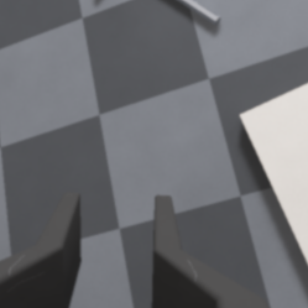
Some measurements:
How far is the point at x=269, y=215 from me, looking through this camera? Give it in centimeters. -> 21.0 centimeters.
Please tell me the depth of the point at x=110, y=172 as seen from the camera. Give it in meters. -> 0.237 meters.
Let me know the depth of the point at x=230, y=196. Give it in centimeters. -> 21.7 centimeters.
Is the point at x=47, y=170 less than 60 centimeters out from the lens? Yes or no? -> Yes.
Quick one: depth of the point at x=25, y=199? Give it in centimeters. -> 24.8 centimeters.
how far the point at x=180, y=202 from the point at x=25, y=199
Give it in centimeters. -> 7.6 centimeters.
